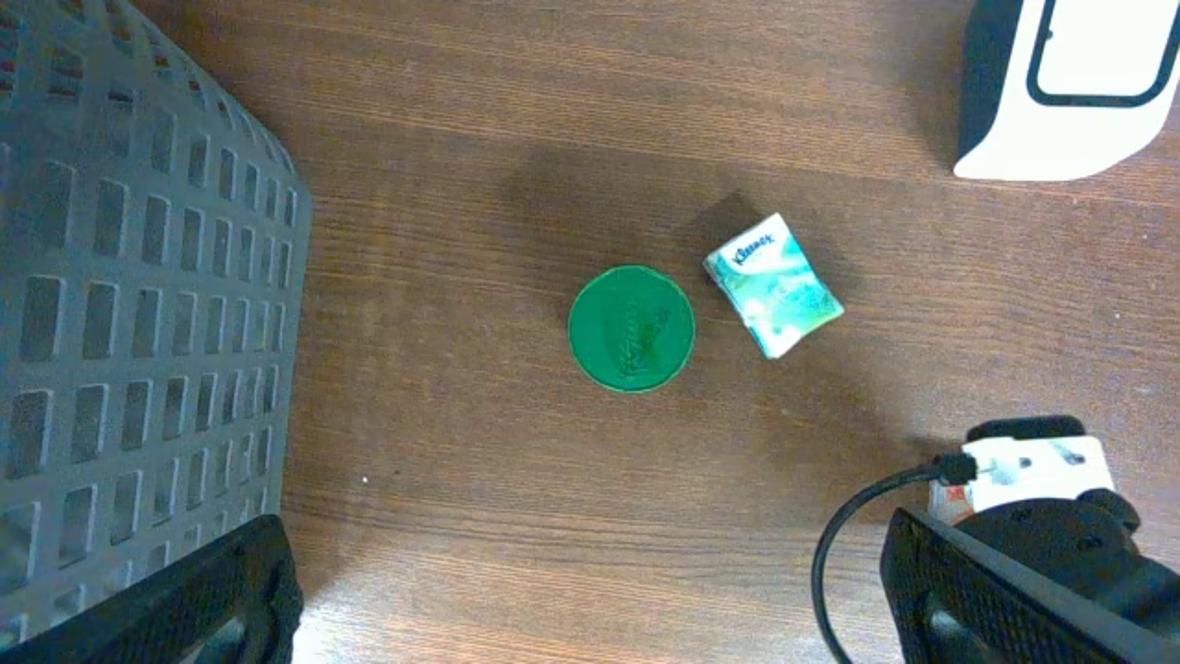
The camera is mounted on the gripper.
object width the teal packet:
0.05 m
physical length of the teal packet:
0.07 m
more distant: the green-lidded jar or the teal packet:
the teal packet
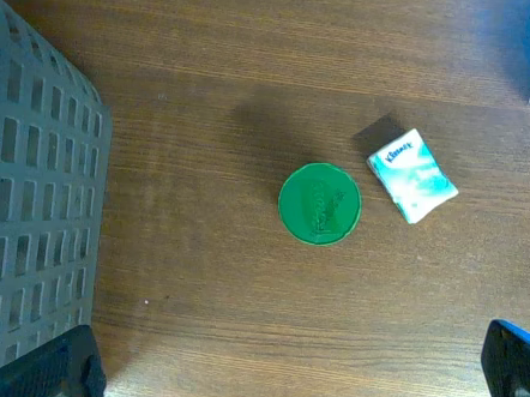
more distant: the green-lidded jar or the teal packet:
the teal packet
